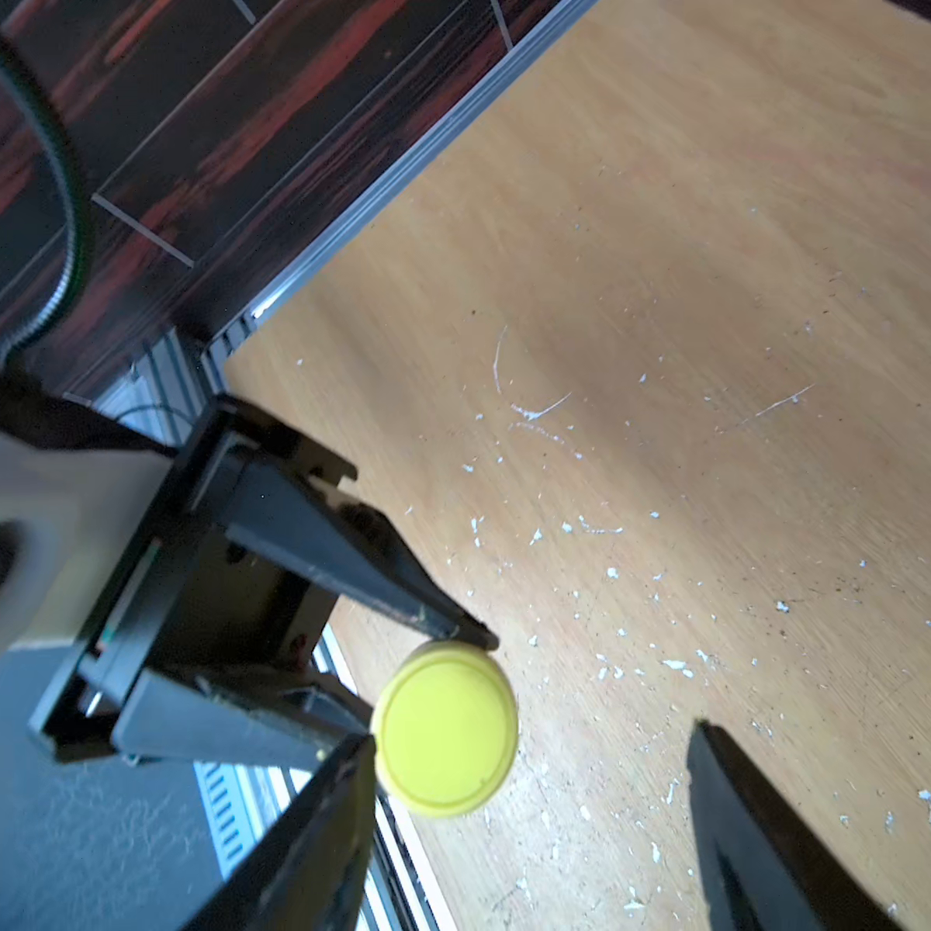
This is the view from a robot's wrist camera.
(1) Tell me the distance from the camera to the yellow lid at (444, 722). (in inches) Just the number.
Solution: 4.6
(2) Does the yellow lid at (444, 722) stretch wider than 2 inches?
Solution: nope
